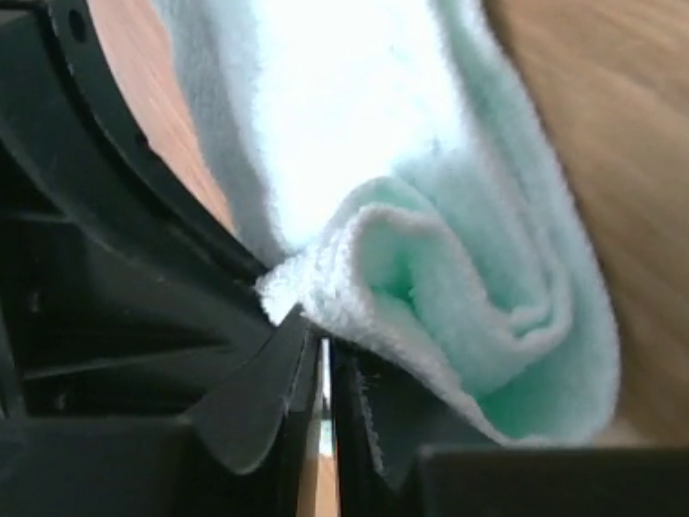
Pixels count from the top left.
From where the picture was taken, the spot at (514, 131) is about 11 cm away.
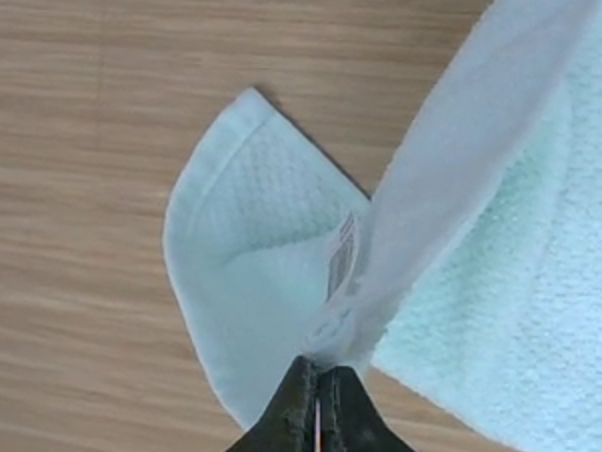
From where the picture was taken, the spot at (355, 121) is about 27 cm away.
